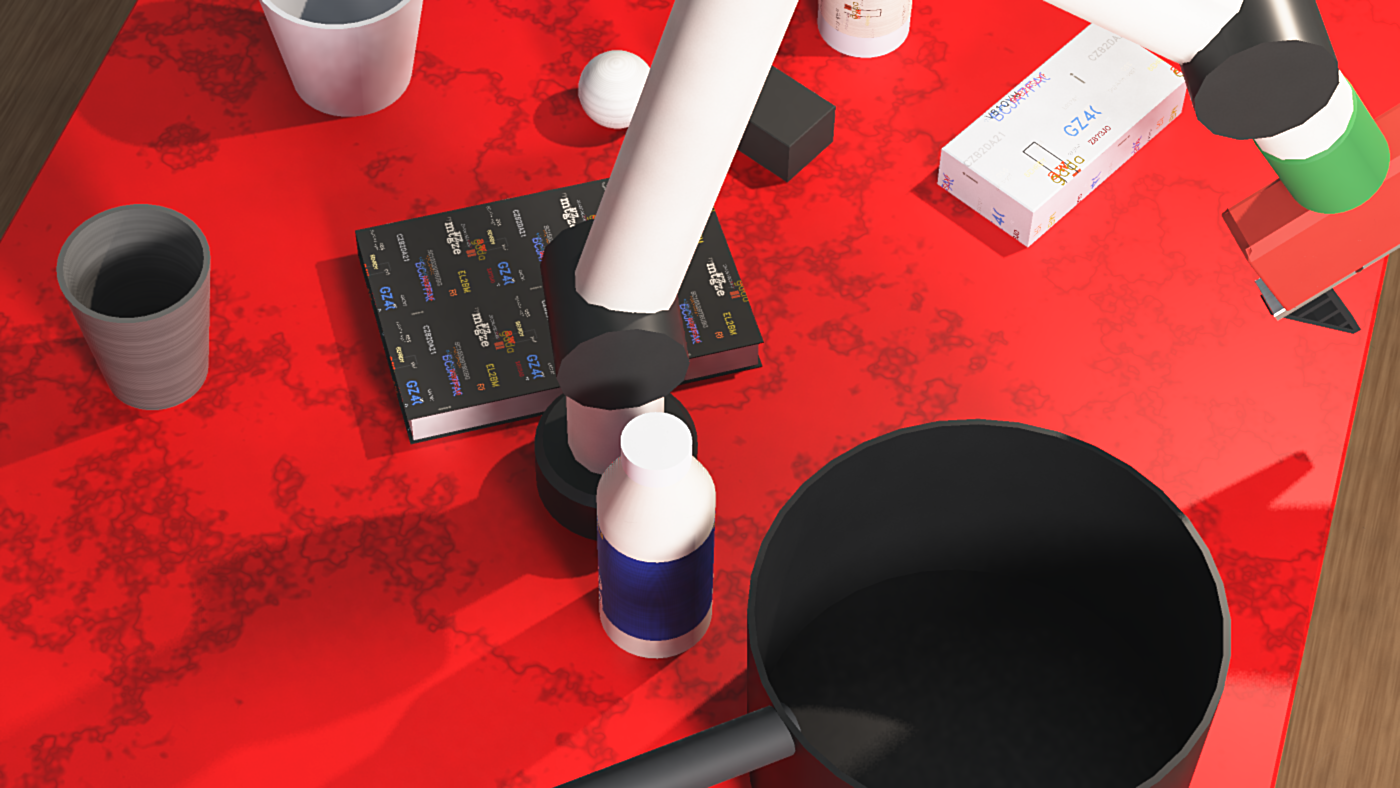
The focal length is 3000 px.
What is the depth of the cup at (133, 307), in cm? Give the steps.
Physical size ~ 9.7 cm
Edge pixels: (133, 204), (133, 406)
Size in pixels = 406 - 204 = 202 px
Distance from the camera = focal length * physical size / size in pixels = 3000 * 9.7 / 202 = 144.1 cm
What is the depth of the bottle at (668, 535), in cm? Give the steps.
Physical size ~ 5.1 cm
Edge pixels: (597, 535), (714, 535)
Size in pixels = 714 - 597 = 117 px
Distance from the camera = focal length * physical size / size in pixels = 3000 * 5.1 / 117 = 130.8 cm
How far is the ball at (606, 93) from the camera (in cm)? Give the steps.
Physical size ~ 3.8 cm
Edge pixels: (596, 122), (623, 51)
Size in pixels = sqrt((623 - 596)**2 + (122 - 51)**2) = 76 px
Distance from the camera = focal length * physical size / size in pixels = 3000 * 3.8 / 76 = 150.0 cm
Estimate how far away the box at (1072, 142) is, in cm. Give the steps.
Physical size ~ 6.5 cm
Edge pixels: (1020, 83), (1104, 179)
Size in pixels = sqrt((1104 - 1020)**2 + (179 - 83)**2) = 128 px
Distance from the camera = focal length * physical size / size in pixels = 3000 * 6.5 / 128 = 152.3 cm
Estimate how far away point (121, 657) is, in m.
1.357
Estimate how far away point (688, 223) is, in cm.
123.8
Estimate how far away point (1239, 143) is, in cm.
154.7
